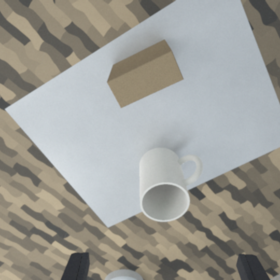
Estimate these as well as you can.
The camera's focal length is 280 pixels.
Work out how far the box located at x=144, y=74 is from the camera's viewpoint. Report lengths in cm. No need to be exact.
33 cm
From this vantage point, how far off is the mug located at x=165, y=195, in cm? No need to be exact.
48 cm
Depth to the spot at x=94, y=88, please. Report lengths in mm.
434 mm
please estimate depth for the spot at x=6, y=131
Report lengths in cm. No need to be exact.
47 cm
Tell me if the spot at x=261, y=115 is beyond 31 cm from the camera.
yes
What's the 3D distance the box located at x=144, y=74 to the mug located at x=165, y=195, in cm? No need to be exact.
23 cm
